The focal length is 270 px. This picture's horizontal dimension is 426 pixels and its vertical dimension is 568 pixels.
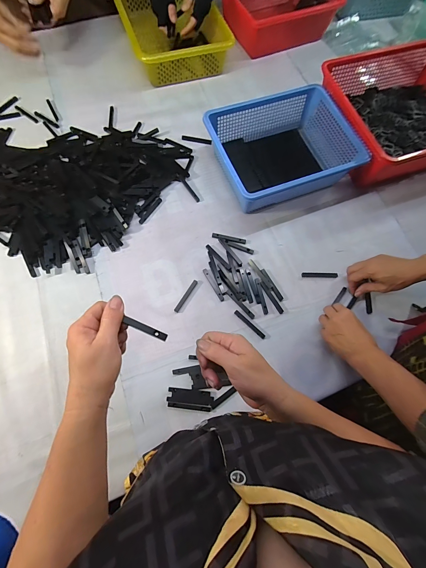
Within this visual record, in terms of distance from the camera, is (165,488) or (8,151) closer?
(165,488)

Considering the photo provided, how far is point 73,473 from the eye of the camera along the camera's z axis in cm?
25.4

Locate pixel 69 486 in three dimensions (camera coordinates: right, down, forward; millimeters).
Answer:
(-133, 187, 250)

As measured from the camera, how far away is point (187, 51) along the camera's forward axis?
2.318ft

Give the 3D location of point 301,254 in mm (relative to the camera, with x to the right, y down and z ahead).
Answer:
(200, -66, 608)

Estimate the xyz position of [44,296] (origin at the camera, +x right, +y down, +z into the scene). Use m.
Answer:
(-0.343, 0.025, 0.548)

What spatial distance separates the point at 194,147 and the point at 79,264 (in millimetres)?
401

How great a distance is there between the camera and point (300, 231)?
626 millimetres

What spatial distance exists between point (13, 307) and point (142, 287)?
258mm

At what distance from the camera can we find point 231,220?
62.0 cm

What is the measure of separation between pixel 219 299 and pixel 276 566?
404 millimetres

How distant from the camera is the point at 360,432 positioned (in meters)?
0.317

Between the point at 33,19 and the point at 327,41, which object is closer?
the point at 33,19

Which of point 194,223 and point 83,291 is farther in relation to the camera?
point 194,223

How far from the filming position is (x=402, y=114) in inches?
27.10

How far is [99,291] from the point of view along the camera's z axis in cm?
55.1

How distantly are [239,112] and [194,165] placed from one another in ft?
0.502

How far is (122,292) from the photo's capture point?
21.59 inches

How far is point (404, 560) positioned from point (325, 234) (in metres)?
0.579

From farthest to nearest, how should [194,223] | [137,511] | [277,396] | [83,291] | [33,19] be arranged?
1. [33,19]
2. [194,223]
3. [83,291]
4. [277,396]
5. [137,511]

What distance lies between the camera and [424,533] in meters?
0.172

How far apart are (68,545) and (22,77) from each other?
3.487ft

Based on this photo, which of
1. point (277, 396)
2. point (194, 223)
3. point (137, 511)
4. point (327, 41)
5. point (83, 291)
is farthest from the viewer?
point (327, 41)
